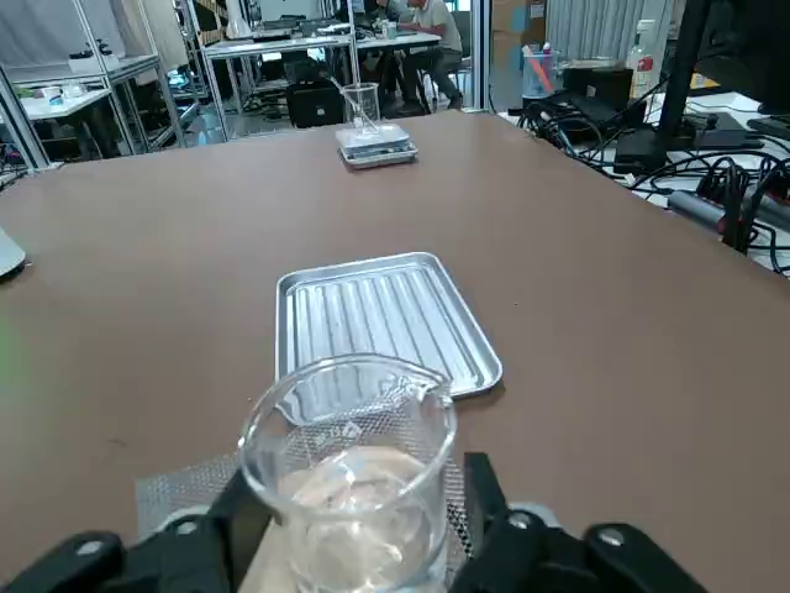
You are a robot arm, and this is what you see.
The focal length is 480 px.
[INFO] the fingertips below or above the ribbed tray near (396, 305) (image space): Below.
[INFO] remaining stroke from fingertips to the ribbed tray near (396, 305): 15 in.
